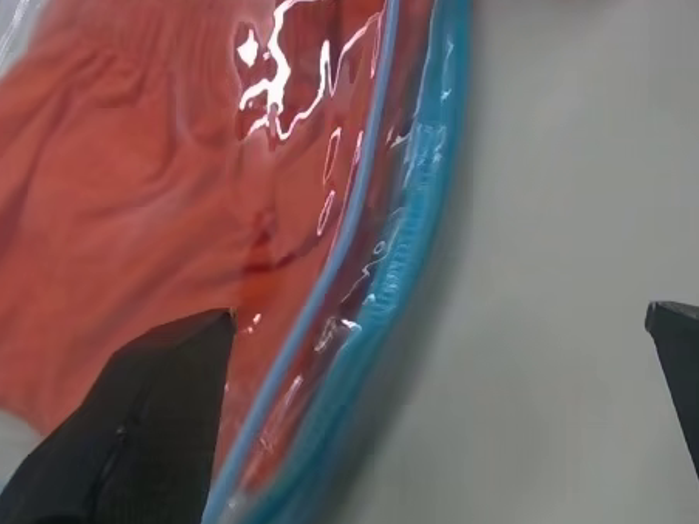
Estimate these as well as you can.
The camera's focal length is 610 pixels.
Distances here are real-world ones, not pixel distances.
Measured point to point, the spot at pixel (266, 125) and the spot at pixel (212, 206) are 0.027 metres apart.
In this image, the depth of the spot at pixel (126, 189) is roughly 0.187 metres.
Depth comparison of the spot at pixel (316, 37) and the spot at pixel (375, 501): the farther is the spot at pixel (316, 37).
